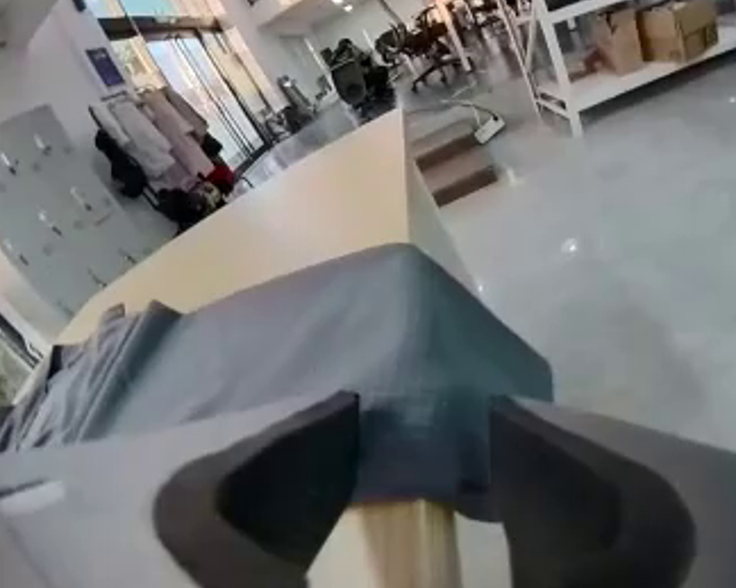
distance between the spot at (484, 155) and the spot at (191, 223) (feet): 8.8
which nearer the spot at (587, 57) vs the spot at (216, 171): spot at (587, 57)
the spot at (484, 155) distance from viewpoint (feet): 5.7
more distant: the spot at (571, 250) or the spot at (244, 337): spot at (571, 250)
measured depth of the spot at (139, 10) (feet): 11.1
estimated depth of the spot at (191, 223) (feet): 10.1
